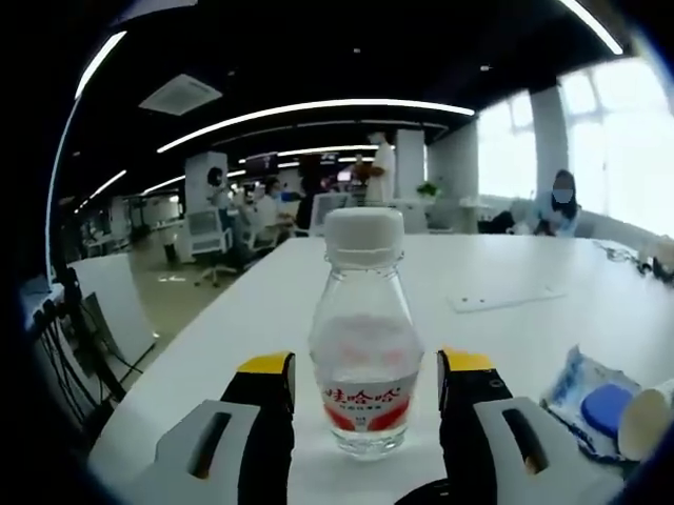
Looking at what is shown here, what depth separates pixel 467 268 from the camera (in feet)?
1.68

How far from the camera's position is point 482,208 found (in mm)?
2637

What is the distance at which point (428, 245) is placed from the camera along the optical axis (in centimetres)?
72.2

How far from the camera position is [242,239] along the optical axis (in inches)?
98.19

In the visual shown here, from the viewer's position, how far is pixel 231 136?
386.4 cm

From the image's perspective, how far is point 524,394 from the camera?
153mm

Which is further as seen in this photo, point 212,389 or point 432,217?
point 432,217

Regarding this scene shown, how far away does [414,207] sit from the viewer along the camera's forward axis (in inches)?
111.82

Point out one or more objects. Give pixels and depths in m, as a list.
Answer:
- white table (506,337): 0.250 m

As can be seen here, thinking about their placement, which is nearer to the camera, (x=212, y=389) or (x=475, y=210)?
(x=212, y=389)

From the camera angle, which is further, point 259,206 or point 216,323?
point 259,206

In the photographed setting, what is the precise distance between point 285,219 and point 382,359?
2652mm

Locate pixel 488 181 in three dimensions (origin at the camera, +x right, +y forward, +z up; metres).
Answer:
(2.388, 3.490, 1.450)

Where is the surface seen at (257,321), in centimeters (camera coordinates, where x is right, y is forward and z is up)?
(-16.3, 32.0, -9.9)

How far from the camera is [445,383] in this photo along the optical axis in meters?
0.07

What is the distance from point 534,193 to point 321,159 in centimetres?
311.3

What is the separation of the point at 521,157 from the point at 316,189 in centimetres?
302.8

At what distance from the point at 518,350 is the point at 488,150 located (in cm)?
436.9
